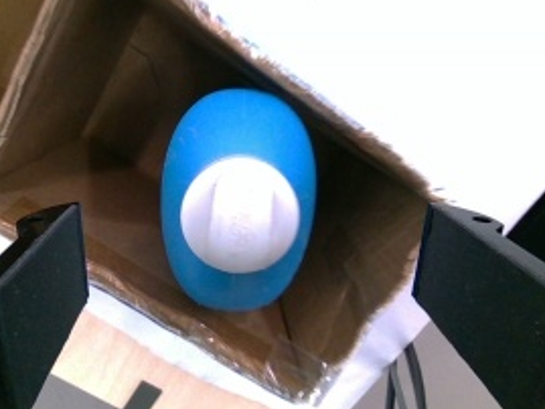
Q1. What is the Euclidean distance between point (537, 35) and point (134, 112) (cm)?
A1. The distance of point (537, 35) from point (134, 112) is about 27.7 centimetres.

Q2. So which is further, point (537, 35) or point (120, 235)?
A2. Comparing how far point (537, 35) and point (120, 235) are from the camera, the farther is point (537, 35).

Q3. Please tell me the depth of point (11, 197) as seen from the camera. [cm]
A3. Point (11, 197) is at a depth of 15.9 centimetres.

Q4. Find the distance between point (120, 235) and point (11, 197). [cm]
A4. Point (120, 235) and point (11, 197) sit about 5.1 centimetres from each other.

